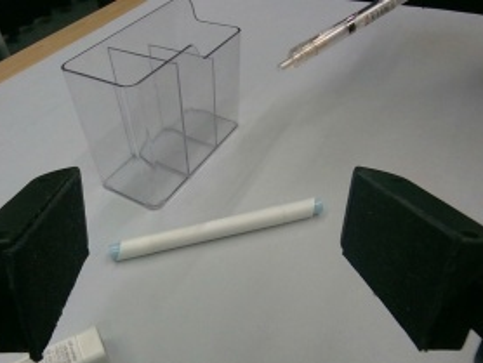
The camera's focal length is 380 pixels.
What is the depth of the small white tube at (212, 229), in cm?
25.6
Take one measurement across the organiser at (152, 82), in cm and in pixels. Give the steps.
Physical span ≈ 13.2 cm
Edge pixels: (91, 147), (239, 60)
Apparent span = √((239 - 91)² + (147 - 60)²) = 172 px
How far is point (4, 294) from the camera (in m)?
0.072
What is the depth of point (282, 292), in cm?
22.6
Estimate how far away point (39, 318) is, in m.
0.080
